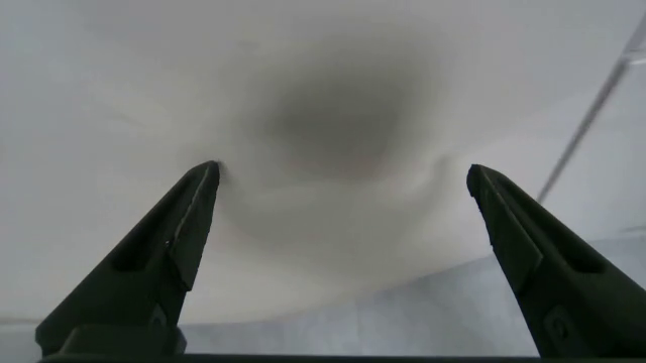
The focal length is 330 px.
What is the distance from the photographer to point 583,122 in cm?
18.5

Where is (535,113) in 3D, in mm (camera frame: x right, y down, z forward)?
(116, -36, 179)

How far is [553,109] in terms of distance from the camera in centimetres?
17.8

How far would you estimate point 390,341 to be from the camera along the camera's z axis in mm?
603

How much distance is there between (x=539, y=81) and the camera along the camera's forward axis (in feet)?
0.522

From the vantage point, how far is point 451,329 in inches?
21.75

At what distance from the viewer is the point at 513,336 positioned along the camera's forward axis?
0.518m

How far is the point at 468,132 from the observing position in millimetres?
184

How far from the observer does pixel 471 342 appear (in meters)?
0.545

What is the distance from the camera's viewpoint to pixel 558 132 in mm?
192
